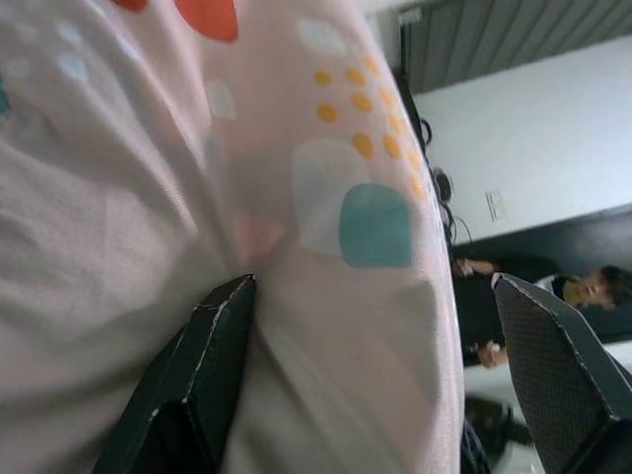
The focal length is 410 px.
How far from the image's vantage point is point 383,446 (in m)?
0.08

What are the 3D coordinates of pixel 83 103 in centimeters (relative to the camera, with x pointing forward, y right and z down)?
(8.8, -5.1, -2.9)

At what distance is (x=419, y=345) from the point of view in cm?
9.4

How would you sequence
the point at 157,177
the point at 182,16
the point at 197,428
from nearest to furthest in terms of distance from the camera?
the point at 197,428, the point at 157,177, the point at 182,16

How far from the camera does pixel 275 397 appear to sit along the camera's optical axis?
0.09 meters

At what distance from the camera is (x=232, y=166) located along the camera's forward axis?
11.2 cm

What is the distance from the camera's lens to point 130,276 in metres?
0.09

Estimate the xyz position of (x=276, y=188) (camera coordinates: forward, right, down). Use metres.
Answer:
(0.111, -0.011, -0.013)

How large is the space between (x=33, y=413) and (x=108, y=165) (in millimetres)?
50

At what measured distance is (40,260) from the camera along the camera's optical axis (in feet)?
0.25

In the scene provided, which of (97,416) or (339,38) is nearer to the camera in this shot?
(97,416)

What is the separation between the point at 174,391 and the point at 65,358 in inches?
1.03

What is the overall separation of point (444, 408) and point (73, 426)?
0.245 ft

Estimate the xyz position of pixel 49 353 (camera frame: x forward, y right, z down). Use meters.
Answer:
(0.077, -0.051, 0.022)

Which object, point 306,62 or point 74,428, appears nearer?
point 74,428

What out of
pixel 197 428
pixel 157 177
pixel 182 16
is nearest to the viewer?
pixel 197 428

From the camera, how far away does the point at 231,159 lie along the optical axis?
0.11 metres

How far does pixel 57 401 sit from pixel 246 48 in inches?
4.04

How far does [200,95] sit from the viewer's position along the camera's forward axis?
11.4 centimetres

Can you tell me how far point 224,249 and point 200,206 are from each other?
1.3 cm

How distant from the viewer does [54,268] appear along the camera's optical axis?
0.253 feet

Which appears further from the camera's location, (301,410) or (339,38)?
(339,38)

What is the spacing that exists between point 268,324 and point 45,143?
0.210ft
